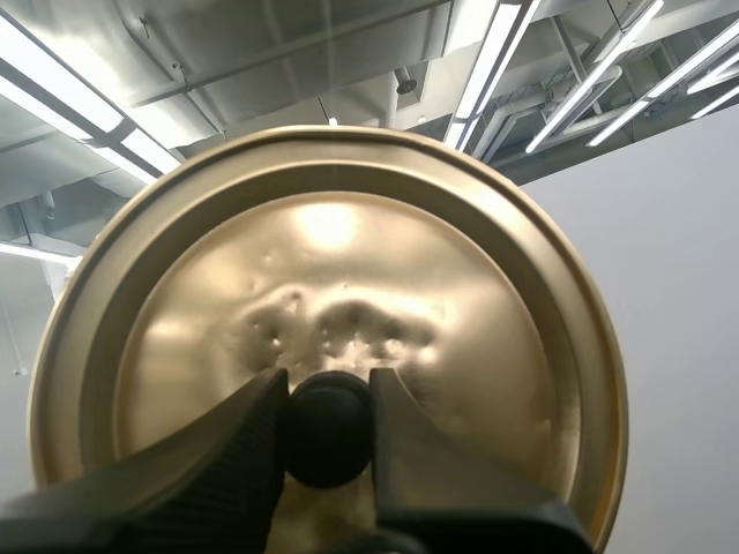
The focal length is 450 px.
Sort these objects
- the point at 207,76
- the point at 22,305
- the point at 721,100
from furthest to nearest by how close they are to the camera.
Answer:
the point at 721,100, the point at 22,305, the point at 207,76

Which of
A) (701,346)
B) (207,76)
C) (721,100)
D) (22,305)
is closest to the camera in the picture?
(701,346)

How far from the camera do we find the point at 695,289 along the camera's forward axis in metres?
0.492

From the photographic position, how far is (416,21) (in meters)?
2.265

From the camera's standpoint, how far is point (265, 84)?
2.441m

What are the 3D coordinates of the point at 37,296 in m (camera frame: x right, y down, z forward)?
(-2.416, 0.182, 3.193)

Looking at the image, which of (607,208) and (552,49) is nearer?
(607,208)

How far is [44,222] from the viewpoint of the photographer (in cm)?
328.6

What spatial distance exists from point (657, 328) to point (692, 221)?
0.438 feet

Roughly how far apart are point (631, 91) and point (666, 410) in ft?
15.166

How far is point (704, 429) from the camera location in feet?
1.486

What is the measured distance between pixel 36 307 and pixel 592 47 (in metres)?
4.422

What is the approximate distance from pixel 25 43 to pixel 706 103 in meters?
5.247

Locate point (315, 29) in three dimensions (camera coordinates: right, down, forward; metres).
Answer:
(-0.286, -1.166, 2.161)

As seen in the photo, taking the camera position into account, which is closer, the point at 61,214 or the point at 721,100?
the point at 61,214

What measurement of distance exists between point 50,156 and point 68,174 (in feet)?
0.741

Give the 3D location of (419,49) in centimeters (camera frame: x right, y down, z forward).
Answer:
(24.7, -123.0, 248.5)

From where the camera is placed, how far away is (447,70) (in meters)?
3.249

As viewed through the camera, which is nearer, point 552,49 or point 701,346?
point 701,346

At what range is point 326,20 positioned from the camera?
2.115 m

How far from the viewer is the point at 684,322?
485 mm

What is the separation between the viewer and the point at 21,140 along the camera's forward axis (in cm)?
239.3
